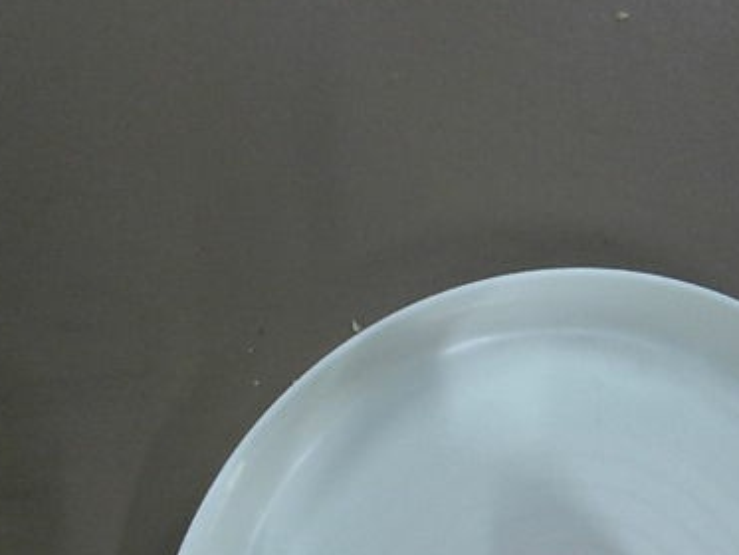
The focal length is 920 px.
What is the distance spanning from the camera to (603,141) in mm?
229

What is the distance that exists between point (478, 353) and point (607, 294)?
33 millimetres

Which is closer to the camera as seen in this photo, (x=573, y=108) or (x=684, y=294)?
(x=684, y=294)

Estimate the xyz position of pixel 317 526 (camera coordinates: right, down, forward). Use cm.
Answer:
(-1.2, 5.7, 20.8)

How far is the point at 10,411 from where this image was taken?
0.21 meters

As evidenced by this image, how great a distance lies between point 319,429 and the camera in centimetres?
20.5

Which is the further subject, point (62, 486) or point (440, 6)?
point (440, 6)

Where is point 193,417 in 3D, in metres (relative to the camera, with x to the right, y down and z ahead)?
(-0.041, 0.032, 0.213)

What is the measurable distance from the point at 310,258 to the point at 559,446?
74mm

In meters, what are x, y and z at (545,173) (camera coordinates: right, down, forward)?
(0.043, -0.026, 0.227)

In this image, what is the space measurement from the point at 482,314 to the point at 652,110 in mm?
71

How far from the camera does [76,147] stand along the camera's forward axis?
220 millimetres

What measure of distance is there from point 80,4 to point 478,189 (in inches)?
4.08

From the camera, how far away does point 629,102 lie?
0.23 meters

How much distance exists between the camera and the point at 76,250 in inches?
8.54

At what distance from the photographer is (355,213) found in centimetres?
22.2

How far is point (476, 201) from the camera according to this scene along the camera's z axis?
225mm

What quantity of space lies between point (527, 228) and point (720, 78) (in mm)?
64

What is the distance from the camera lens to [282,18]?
0.23 metres

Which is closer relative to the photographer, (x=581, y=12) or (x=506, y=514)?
(x=506, y=514)

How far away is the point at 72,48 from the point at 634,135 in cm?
13.7
